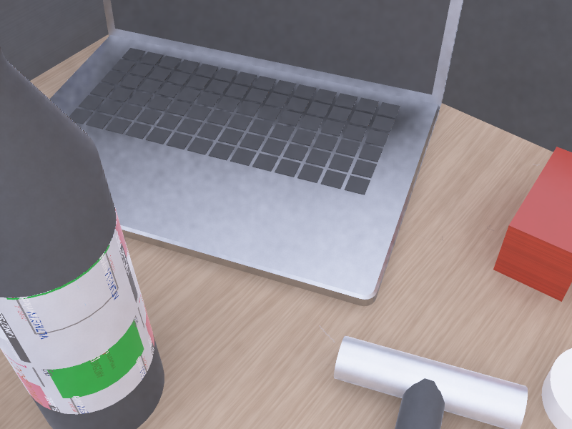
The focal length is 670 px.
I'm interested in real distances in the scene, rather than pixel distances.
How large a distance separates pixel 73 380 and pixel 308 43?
36.3cm

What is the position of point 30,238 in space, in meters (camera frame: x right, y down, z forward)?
(-0.100, 0.009, 0.263)

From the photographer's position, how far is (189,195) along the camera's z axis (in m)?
0.514

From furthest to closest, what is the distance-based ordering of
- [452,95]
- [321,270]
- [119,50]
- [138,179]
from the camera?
1. [452,95]
2. [119,50]
3. [138,179]
4. [321,270]

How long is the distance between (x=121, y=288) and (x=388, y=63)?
34.0 cm

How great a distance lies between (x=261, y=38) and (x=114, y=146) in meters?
0.164

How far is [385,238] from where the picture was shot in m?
0.483

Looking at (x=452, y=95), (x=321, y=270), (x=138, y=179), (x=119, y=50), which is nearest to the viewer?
(x=321, y=270)

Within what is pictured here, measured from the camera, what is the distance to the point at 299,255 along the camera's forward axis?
18.65 inches

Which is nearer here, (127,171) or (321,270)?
(321,270)

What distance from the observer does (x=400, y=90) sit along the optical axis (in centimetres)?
58.6

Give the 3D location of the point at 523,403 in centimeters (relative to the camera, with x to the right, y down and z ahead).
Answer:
(13.5, 10.7, 38.2)

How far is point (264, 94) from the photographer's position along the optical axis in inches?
23.34

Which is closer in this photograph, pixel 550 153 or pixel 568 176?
pixel 568 176

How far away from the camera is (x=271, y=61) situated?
2.012 feet

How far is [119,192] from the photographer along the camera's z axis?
20.37 inches

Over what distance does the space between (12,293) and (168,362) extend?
0.167m

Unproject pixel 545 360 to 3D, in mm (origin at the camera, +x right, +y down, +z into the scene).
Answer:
(165, 93, 429)

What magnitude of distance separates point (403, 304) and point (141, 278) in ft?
0.602

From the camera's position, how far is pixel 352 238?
1.586 feet

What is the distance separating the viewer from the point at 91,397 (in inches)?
14.07

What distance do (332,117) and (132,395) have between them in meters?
0.294

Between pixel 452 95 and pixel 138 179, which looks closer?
pixel 138 179
